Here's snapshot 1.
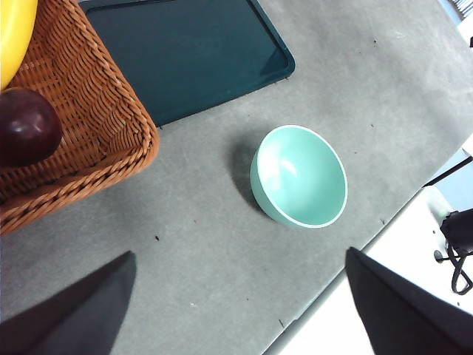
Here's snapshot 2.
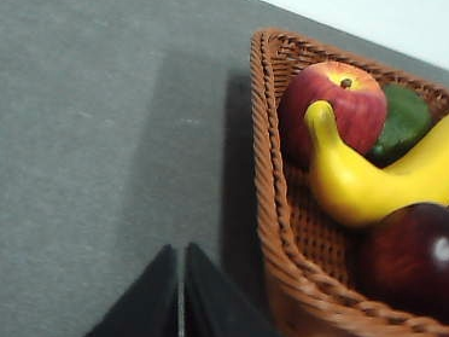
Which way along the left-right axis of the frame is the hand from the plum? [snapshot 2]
Left.

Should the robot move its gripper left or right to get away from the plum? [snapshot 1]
Right.

